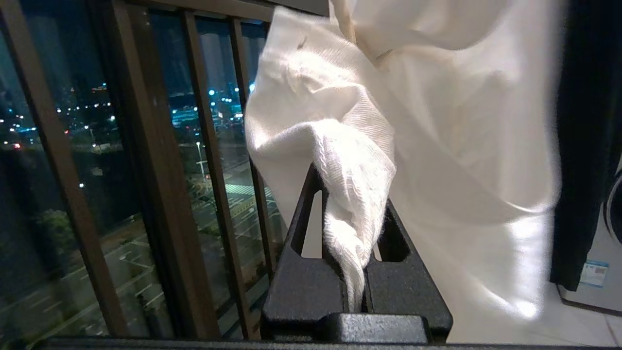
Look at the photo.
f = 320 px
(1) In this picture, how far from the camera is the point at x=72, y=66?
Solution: 0.409 metres
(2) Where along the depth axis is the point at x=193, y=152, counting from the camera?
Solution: 0.596 metres
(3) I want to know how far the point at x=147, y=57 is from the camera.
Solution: 0.497 metres
